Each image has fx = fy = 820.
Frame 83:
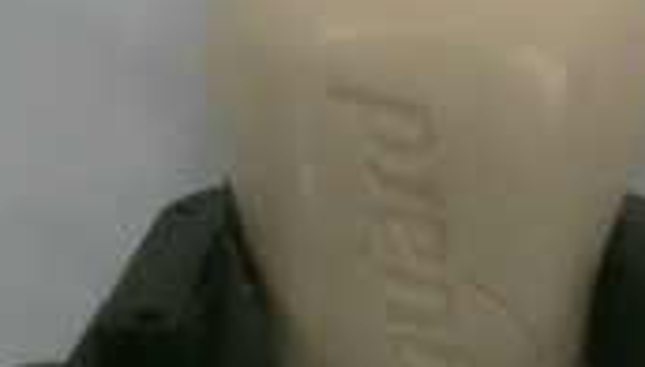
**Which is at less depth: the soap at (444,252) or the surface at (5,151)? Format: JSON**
{"value": "soap at (444,252)"}

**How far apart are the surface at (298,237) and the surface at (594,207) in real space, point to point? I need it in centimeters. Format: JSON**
{"value_cm": 3.1}

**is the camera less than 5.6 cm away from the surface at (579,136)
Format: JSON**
{"value": false}

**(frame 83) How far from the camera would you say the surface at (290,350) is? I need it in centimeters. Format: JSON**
{"value_cm": 8.8}

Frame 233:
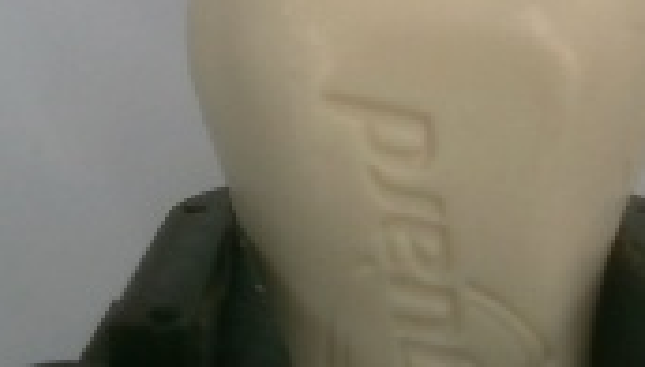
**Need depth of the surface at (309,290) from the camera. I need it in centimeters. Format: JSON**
{"value_cm": 8.5}

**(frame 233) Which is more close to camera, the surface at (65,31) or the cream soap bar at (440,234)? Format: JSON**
{"value": "cream soap bar at (440,234)"}

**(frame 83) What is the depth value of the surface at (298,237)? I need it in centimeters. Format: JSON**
{"value_cm": 8.5}

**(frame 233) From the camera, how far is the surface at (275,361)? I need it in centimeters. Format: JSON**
{"value_cm": 8.6}

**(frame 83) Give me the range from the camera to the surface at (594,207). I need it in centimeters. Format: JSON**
{"value_cm": 8.5}

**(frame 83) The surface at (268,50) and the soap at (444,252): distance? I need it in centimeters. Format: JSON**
{"value_cm": 2.7}

